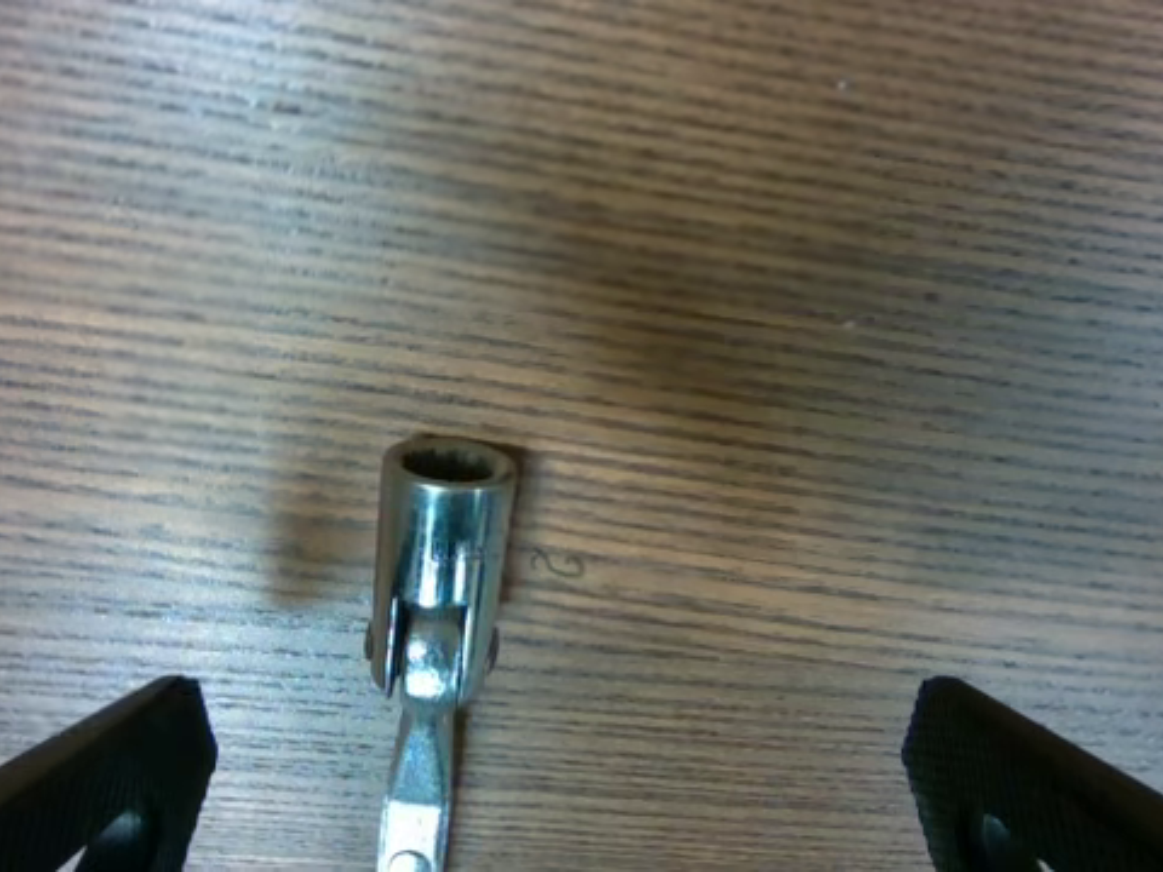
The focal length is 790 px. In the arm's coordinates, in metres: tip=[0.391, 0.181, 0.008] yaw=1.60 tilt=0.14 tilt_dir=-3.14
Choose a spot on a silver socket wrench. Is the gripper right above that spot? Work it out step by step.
Silver socket wrench: pixel (437, 570)
Spot straight below the gripper: (558, 624)
Gap right in the image ≈ -0.014 m
Gap up in the image ≈ 0.017 m
Image right, in the arm's axes = (cos(yaw), sin(yaw)) = (cos(1.60), sin(1.60)) = (-0.029, 1.000)
Image up, in the arm's axes = (-sin(yaw), cos(yaw)) = (-1.000, -0.029)
Move = gap right × image right + gap up × image up = -0.014 × (-0.029, 1.000) + 0.017 × (-1.000, -0.029) = (-0.017, -0.014) m
Goal = tip + move = (0.391, 0.181) + (-0.017, -0.014) = (0.374, 0.167) m
Distance to move = √((-0.017)² + (-0.014)²) = 0.022 m
Lined up (within 0.02 m)? 0.022 ≥ 0.02, so no
